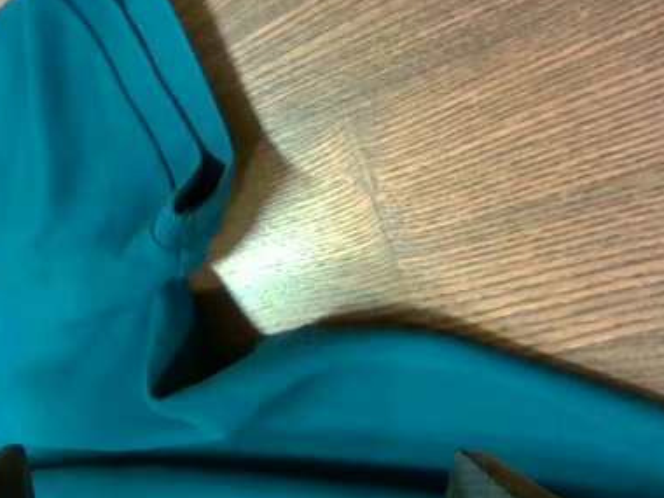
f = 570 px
Compute the depth of the spot at pixel [158, 133] in camera coordinates. Reply in plain English.
It's 0.24 metres away.
Compute the depth of the spot at pixel [219, 334] in camera coordinates. Reply in plain English.
It's 0.26 metres away.
Compute the depth of the spot at pixel [359, 161] in camera coordinates. Reply in plain English.
It's 0.21 metres away.
Compute the depth of the spot at pixel [530, 378] in camera coordinates. Reply in plain English.
It's 0.20 metres away.
Compute the depth of the spot at pixel [397, 479] in camera coordinates. Reply in plain English.
It's 0.23 metres away.
Compute the depth of the spot at pixel [474, 331] in camera coordinates. Reply in plain English.
It's 0.21 metres away.
What is the depth value of the spot at pixel [67, 255]? Reply in plain English.
Its depth is about 0.28 metres.
What distance is there between the spot at pixel [530, 378] and the spot at pixel [359, 161]? Reply in plain English.
Straight line: 0.10 metres.
